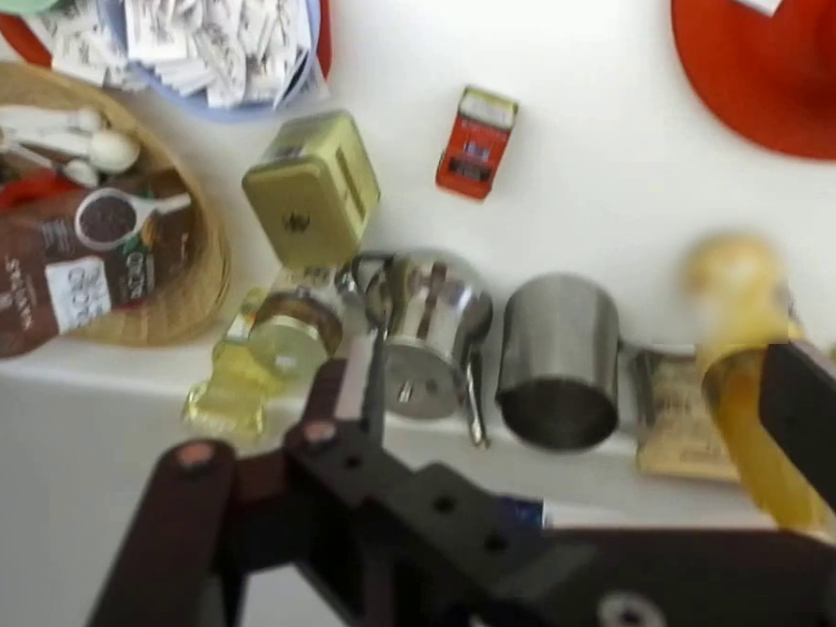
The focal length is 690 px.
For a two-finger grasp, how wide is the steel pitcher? 9.5 centimetres
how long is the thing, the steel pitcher 15.5 centimetres
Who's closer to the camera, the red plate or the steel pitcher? The red plate
